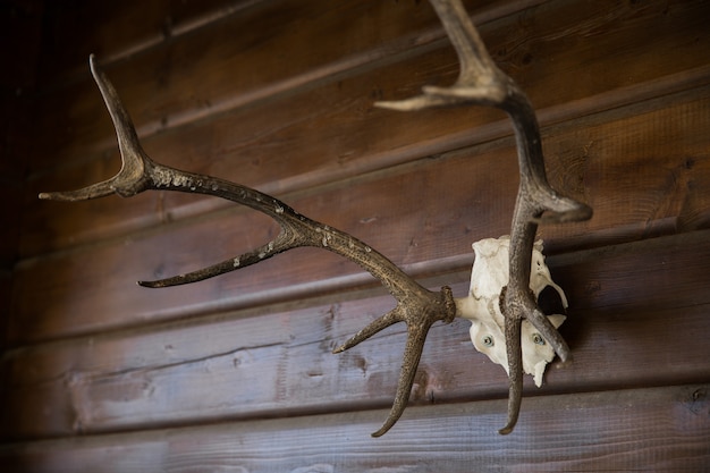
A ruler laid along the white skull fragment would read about 21 cm.
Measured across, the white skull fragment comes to 14 cm.
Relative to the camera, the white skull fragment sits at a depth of 175 cm.
